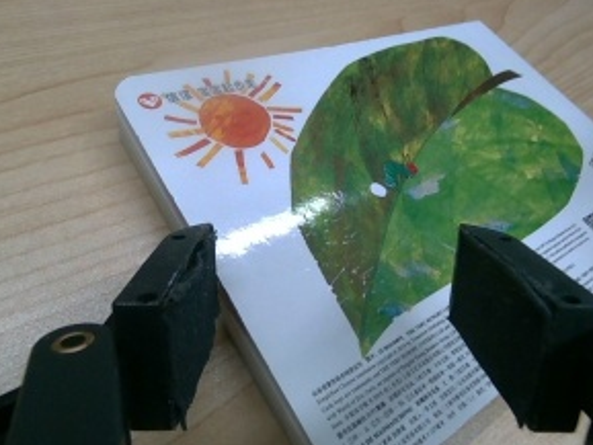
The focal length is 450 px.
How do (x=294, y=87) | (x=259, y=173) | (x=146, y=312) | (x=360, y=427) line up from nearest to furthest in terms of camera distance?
(x=146, y=312) < (x=360, y=427) < (x=259, y=173) < (x=294, y=87)

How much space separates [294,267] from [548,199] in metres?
0.098

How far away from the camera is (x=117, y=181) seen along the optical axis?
0.432ft

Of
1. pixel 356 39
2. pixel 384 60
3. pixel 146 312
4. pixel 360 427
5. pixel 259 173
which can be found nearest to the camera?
pixel 146 312

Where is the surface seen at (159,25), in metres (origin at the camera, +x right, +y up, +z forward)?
(-0.055, 0.078, 0.176)

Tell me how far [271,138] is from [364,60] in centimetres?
6.4

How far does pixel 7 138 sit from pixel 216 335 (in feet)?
0.290

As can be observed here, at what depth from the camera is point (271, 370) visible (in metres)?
0.090

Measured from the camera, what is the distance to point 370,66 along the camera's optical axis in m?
0.169

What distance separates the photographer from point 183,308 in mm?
73

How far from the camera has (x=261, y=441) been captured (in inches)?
4.00

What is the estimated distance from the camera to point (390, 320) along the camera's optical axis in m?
0.102

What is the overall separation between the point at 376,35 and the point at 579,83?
0.122 m

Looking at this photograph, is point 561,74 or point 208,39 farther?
point 561,74

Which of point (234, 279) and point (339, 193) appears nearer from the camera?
point (234, 279)

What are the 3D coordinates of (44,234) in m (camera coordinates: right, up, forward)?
(-0.067, -0.003, 0.116)

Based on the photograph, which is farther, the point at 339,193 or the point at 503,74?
the point at 503,74

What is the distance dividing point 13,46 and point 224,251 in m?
0.115

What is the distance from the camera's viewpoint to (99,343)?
63 mm

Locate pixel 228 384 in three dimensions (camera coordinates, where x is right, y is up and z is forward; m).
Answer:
(-0.017, -0.040, 0.107)

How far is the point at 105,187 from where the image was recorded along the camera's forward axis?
12.9 cm

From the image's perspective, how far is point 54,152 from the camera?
0.131m
